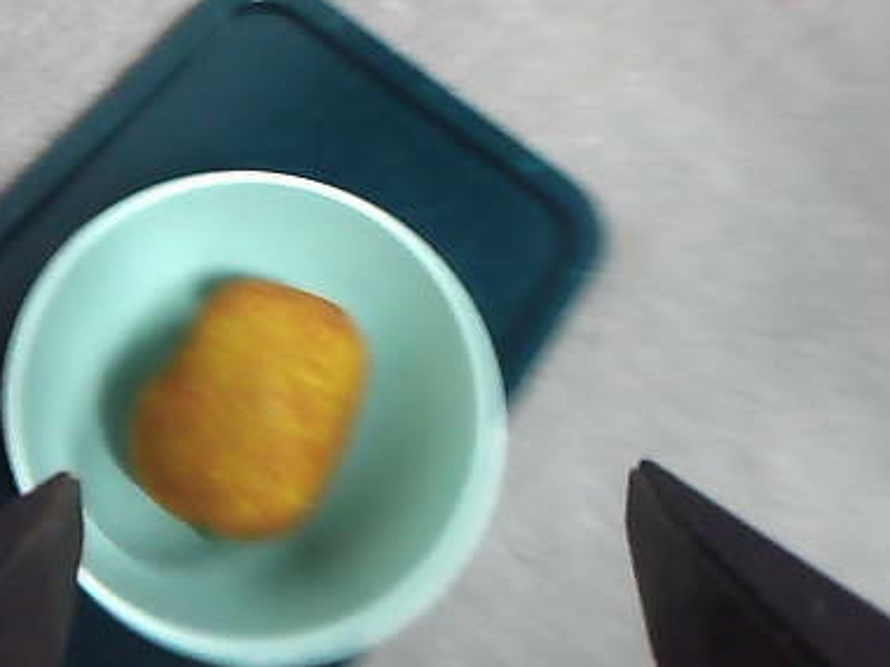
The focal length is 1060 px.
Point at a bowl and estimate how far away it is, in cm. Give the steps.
Pixel: (448, 487)
Endpoints: (121, 202), (397, 631)
Size in the image = sqrt((397 - 121)**2 + (631 - 202)**2) = 510 px
Actual size ~ 12.8 cm
Depth = focal length * actual size / size in the image = 1060 * 12.8 / 510 = 26.6 cm
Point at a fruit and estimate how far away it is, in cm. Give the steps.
Pixel: (251, 408)
Endpoints: (188, 522), (312, 293)
Size in the image = sqrt((312 - 188)**2 + (522 - 293)**2) = 260 px
Actual size ~ 6.9 cm
Depth = focal length * actual size / size in the image = 1060 * 6.9 / 260 = 28.1 cm
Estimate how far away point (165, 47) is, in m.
0.366
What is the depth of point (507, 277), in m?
0.360
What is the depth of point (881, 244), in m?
0.402
